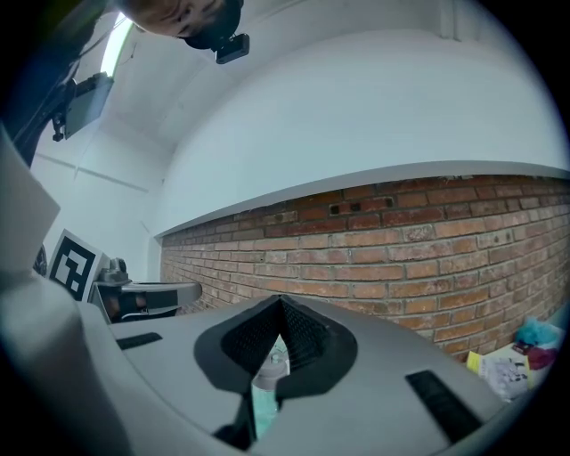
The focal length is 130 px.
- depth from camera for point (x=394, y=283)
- Maybe 13.3 inches.
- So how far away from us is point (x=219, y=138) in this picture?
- The camera is 32.7 inches from point (x=219, y=138).
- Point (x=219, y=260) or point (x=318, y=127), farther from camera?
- Point (x=219, y=260) is farther.
